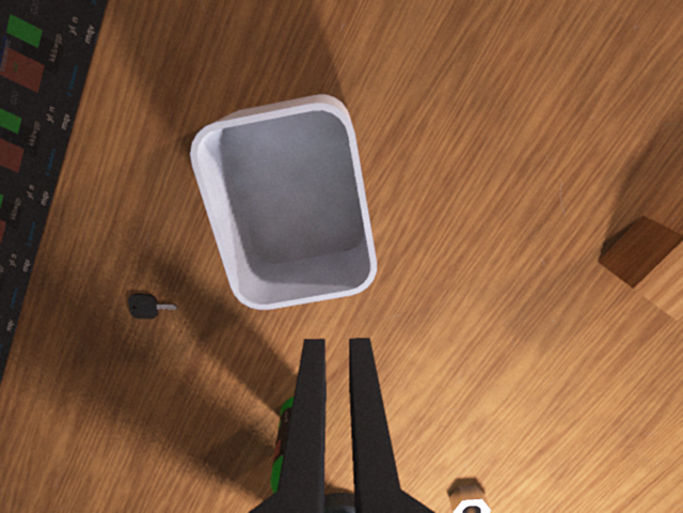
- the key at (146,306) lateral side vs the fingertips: Left
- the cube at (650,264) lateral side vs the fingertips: Right
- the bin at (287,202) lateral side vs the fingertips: Left
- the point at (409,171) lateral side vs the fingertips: Right
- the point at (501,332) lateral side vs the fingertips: Right
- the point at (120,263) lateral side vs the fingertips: Left
